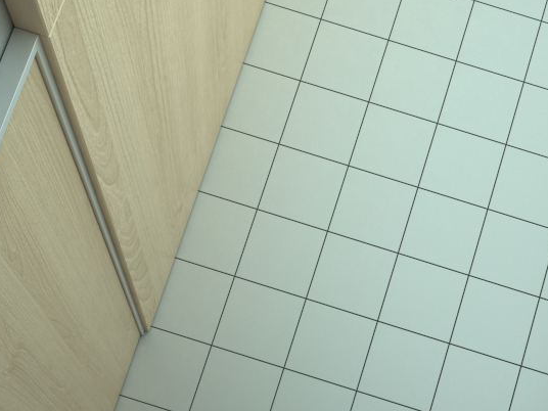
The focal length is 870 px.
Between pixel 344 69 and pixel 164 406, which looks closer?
pixel 164 406

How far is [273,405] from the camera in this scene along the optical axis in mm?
3569

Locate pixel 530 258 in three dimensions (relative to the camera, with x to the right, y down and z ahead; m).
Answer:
(1.13, 0.23, 3.89)

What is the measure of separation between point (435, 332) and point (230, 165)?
3.81ft

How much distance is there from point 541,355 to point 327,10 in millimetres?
1851

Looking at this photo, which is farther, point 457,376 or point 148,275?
point 457,376

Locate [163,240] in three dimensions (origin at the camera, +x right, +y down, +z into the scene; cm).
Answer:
(-43, 14, 345)

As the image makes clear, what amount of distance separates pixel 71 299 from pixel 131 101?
567 millimetres

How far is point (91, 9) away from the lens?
2.02 m

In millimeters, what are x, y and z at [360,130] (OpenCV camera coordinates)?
(386, -317, 4103)

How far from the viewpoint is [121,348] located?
11.0ft

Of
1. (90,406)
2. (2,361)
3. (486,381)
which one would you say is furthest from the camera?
(486,381)

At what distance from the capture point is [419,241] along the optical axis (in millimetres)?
3900

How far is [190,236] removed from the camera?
3.86 meters

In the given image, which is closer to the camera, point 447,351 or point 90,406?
point 90,406

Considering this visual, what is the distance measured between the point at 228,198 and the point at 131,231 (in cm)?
109

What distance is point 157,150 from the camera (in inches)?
117

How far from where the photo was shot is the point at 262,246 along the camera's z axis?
3856 millimetres

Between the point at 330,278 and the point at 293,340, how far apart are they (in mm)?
324

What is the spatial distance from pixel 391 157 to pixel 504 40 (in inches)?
31.4

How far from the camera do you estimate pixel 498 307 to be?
3.79m

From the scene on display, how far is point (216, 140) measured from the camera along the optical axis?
4049mm

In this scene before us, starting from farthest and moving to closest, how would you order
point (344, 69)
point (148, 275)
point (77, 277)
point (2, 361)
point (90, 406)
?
1. point (344, 69)
2. point (148, 275)
3. point (90, 406)
4. point (77, 277)
5. point (2, 361)
